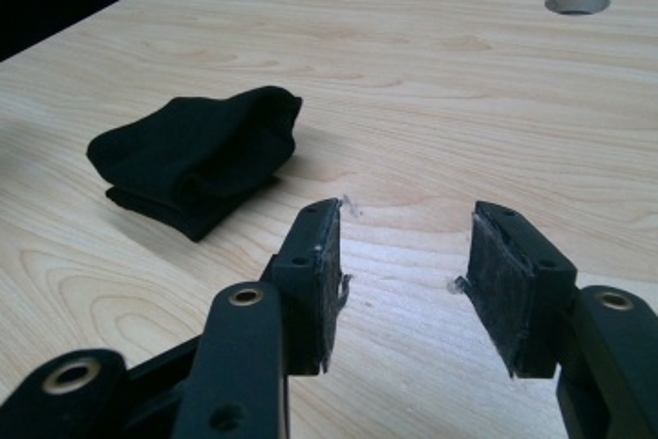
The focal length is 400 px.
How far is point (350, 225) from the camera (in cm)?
20.5
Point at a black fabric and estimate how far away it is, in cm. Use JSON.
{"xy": [185, 160], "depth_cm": 19.4}
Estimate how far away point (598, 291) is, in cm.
7.3
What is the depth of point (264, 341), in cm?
6.2
